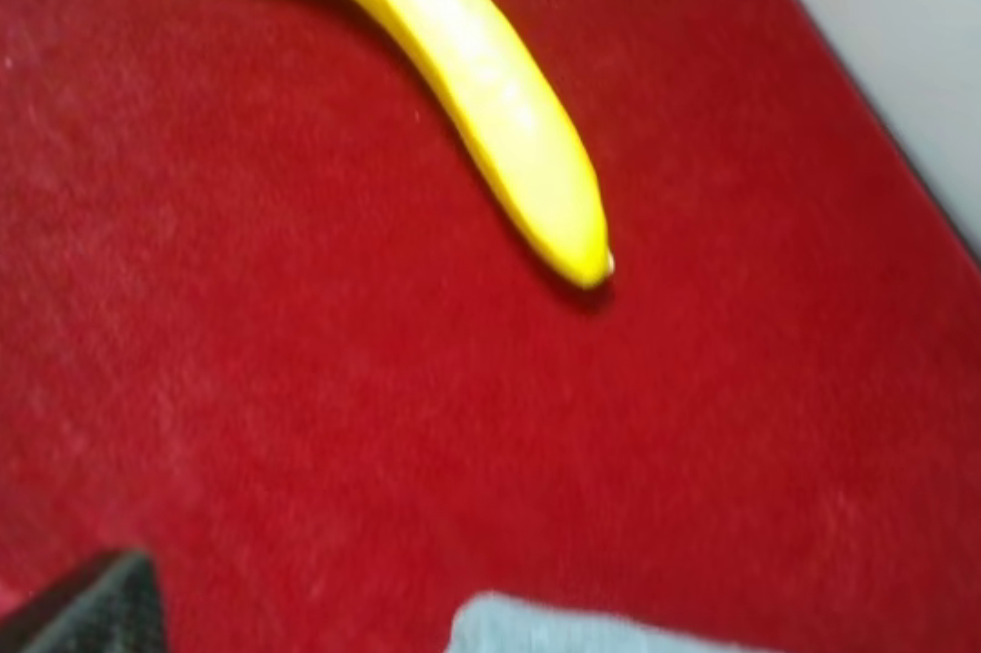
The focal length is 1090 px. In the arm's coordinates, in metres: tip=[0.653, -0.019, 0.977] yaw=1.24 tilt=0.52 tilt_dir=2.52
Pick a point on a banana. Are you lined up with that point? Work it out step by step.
Banana: pixel (417, 30)
Going straight down, the gripper lands at: (437, 507)
Offset right in the picture ≈ -0.010 m
Offset up in the picture ≈ 0.151 m
Picture right, in the arm's axes = (cos(yaw), sin(yaw)) = (cos(1.24), sin(1.24)) = (0.325, 0.946)
Picture up, in the arm's axes = (-sin(yaw), cos(yaw)) = (-0.946, 0.325)
Move = offset right · picture right + offset up · picture up = -0.010 · (0.325, 0.946) + 0.151 · (-0.946, 0.325) = (-0.146, 0.040) m
Target = tip + move = (0.653, -0.019) + (-0.146, 0.040) = (0.507, 0.021) m
Length of the move = √((-0.146)² + 0.040²) = 0.151 m
Lined up (within 0.02 m)? 0.151 ≥ 0.02, so no
